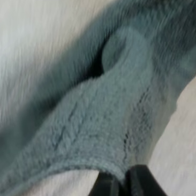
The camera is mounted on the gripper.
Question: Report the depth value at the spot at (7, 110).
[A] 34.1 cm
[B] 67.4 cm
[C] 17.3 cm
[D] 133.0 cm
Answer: [A] 34.1 cm

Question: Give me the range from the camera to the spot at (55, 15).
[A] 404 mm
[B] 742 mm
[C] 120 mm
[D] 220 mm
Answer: [A] 404 mm

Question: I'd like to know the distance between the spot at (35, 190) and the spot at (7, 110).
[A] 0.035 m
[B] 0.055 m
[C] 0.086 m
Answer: [C] 0.086 m

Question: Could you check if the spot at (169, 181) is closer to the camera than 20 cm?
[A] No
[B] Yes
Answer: [A] No

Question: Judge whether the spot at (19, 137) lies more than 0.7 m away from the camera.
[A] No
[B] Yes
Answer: [A] No

